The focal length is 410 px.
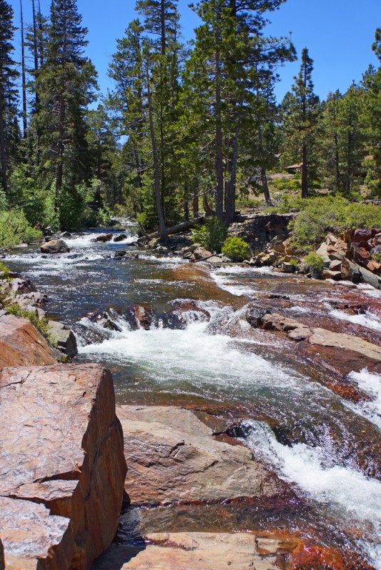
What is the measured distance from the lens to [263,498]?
4798 mm

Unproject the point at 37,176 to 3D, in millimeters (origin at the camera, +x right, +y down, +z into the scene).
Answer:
(-13020, -9278, 34988)

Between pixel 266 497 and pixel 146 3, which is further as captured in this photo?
pixel 146 3

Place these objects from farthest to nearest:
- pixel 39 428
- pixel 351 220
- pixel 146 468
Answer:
pixel 351 220
pixel 146 468
pixel 39 428

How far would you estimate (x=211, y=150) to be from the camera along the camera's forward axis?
24251mm

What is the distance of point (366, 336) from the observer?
10.2 meters

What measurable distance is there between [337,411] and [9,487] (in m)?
5.46

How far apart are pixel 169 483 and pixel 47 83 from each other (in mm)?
33554

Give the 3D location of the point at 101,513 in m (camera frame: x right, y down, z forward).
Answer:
(-0.76, 1.97, 3.53)

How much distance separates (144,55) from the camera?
24.4 metres

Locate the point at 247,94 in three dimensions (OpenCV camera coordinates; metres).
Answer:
(3.16, -10.52, 22.71)

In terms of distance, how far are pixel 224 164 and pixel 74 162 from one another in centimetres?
1352

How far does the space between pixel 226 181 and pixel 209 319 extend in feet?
60.6

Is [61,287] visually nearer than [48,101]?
Yes

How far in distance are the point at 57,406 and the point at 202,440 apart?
2.44 metres

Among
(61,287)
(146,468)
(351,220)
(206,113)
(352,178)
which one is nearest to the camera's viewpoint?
(146,468)

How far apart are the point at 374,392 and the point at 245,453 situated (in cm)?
341

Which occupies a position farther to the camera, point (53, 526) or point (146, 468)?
point (146, 468)

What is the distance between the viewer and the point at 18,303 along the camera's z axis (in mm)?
8528

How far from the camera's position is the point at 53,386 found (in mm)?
3796

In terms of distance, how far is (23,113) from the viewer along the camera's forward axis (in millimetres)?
39297

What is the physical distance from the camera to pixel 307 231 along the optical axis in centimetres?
2021

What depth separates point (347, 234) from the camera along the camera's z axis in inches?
735
